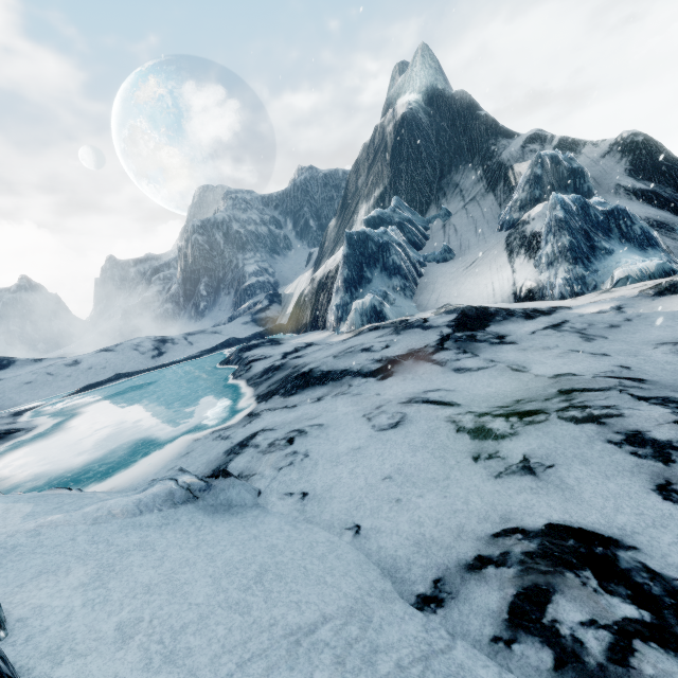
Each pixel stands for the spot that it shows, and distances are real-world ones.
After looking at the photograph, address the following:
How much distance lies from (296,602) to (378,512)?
1.69 meters

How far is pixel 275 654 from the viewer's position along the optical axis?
2389 millimetres

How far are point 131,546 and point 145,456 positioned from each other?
6.81 meters

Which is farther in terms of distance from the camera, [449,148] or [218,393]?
[449,148]

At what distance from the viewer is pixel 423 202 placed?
3850 cm

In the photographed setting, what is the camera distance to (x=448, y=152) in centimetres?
4091

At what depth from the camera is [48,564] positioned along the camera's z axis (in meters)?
3.65

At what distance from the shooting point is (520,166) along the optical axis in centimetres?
3284

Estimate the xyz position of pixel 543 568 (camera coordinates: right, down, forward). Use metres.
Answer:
(1.74, 1.94, 2.87)

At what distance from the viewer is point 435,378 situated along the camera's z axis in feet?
30.9

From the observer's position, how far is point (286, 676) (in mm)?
2195

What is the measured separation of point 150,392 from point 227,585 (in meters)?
20.0

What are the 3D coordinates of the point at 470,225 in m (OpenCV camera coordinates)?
(12.45, -10.75, 32.00)

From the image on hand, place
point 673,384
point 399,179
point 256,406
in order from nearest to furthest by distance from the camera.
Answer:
point 673,384 < point 256,406 < point 399,179

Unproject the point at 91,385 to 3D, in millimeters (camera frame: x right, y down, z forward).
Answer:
(-19280, 3592, 26422)

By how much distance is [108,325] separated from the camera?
235 ft

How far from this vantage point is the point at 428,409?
7.12 metres

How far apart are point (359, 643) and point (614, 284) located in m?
18.9

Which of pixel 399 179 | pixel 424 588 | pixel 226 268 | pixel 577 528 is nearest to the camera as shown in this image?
pixel 424 588

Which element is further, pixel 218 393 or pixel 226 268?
pixel 226 268

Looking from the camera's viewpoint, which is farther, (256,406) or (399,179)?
(399,179)

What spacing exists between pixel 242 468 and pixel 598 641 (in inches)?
221

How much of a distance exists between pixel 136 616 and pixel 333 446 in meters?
4.11
